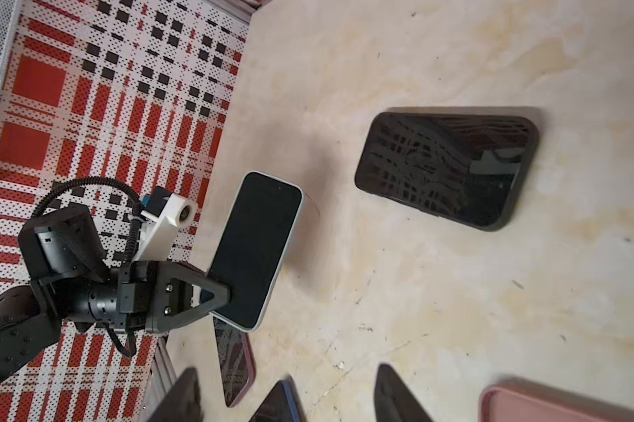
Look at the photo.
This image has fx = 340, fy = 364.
Operator: Still short of the phone at (263,217) after the jaws advance 50 centimetres straight ahead?
Robot: no
Operator: In the left-right direction, how far is the phone at (263,217) from the fingers (cm)?
Robot: left: 1.5 centimetres
